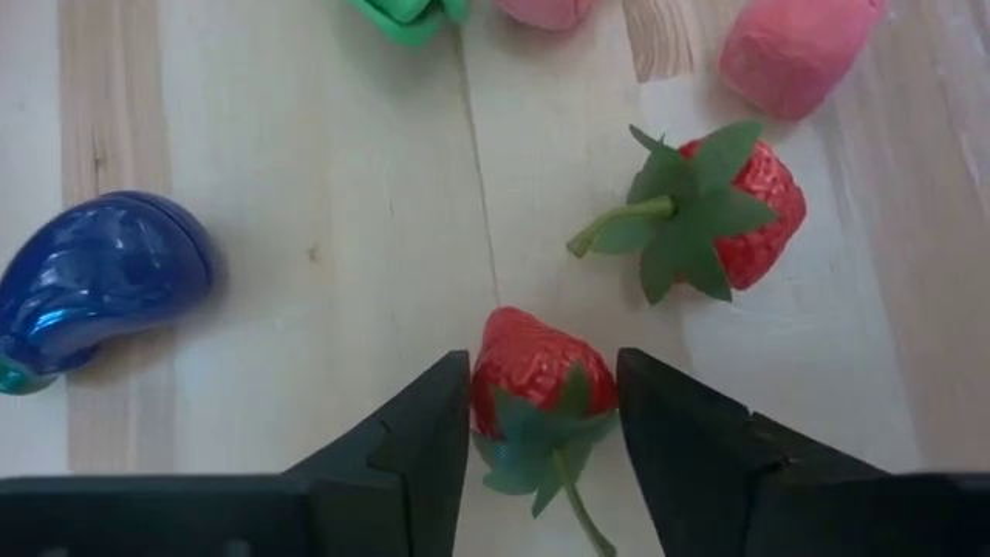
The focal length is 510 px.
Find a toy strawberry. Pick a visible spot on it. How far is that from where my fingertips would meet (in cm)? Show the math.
Where the fingertips would meet: at (546, 367), depth ≈ 10.9 cm
Toy strawberry: at (709, 218), depth ≈ 9.6 cm
Ahead = object depth - fingertip depth = 9.6 - 10.9 = -1.3 cm
Right of the fingertips ≈ 3.0 cm
Down from the fingertips ≈ -3.0 cm
Total distance = sqrt(ahead^2 + right^2 + down^2) = sqrt((-1.3)^2 + 3.0^2 + (-3.0)^2) = 4.4 cm
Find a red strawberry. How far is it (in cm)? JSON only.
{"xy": [531, 355], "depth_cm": 10.1}
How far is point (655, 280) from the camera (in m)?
0.109
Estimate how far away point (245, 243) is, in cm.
14.3
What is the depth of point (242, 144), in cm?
14.7
